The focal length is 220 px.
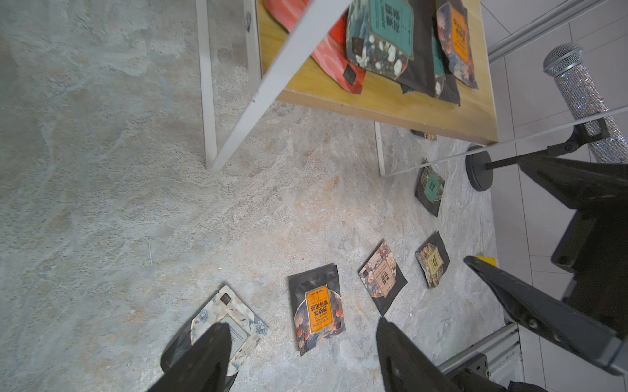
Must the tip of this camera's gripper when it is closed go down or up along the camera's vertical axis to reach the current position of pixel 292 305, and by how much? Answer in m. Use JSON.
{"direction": "down", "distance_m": 0.068}

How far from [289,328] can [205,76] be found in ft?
0.977

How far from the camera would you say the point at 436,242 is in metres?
0.443

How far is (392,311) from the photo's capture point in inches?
14.40

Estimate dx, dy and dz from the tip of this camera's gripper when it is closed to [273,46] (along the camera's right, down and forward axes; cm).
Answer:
(-1.6, -12.8, 1.8)

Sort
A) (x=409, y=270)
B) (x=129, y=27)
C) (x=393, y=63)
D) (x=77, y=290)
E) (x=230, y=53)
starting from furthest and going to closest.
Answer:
(x=409, y=270)
(x=230, y=53)
(x=129, y=27)
(x=77, y=290)
(x=393, y=63)

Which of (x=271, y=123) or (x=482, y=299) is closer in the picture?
(x=271, y=123)

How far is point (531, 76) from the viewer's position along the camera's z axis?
1.915 feet

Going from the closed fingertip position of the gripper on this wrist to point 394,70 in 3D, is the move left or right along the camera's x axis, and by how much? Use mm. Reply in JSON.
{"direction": "right", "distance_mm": 61}

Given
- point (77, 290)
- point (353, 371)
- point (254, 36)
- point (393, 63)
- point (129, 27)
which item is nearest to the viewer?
point (254, 36)

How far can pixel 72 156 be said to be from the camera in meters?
0.189

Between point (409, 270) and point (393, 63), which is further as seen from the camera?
point (409, 270)

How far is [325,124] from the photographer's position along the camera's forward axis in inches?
13.13

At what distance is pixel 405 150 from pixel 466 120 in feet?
0.722

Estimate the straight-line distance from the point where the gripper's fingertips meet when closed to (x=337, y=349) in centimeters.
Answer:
25.4

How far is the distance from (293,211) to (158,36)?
23.3cm

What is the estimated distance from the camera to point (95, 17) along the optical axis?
0.207m

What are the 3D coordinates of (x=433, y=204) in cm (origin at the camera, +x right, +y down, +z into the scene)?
(26.6, -0.3, 45.2)

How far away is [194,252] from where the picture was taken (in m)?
0.229

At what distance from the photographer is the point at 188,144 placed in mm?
236

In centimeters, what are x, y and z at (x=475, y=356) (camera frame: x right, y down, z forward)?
(35.9, 29.7, 45.9)

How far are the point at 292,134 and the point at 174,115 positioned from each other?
0.458ft

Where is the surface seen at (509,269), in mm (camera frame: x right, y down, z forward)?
(573, 165, 611)

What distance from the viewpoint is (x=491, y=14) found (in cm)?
53.4

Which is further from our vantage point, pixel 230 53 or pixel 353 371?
pixel 353 371

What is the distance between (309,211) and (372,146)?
0.171 m

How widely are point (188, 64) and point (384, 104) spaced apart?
22.2cm
